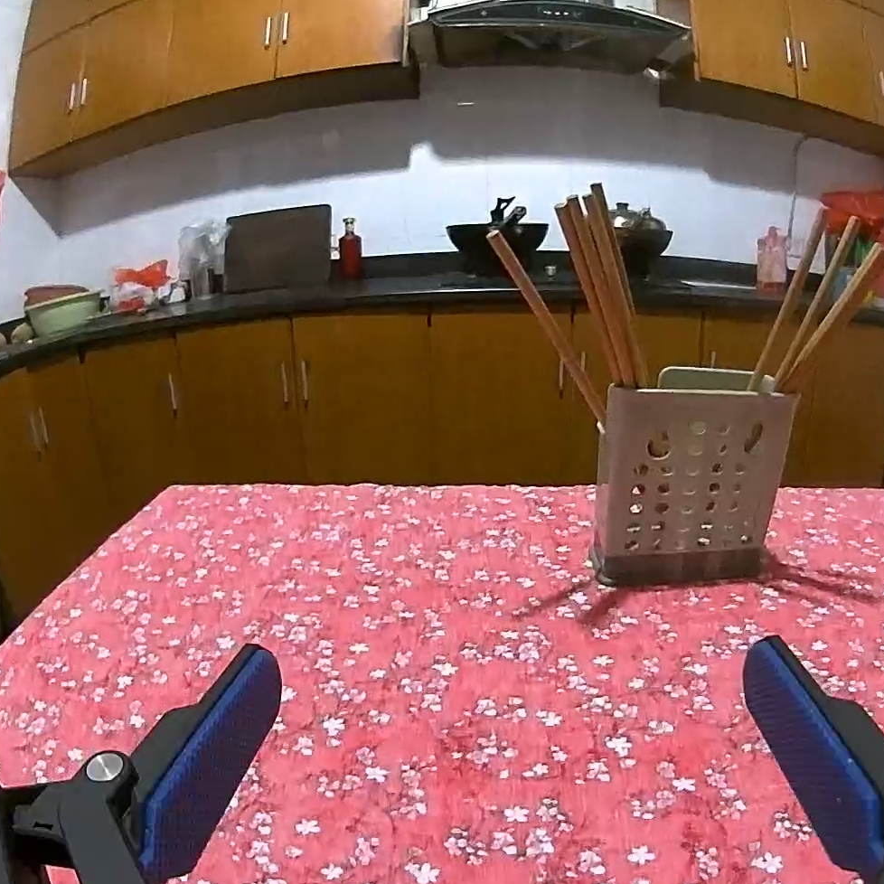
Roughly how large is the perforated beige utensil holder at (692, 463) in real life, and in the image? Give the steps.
Actual size ~ 15.6 cm
Edge pixels: (686, 581), (702, 369)
Apparent size = sqrt((702 - 686)**2 + (581 - 369)**2) = 213 px
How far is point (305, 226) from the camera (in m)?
1.728
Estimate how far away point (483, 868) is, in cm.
18.7
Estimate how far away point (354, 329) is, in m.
1.384
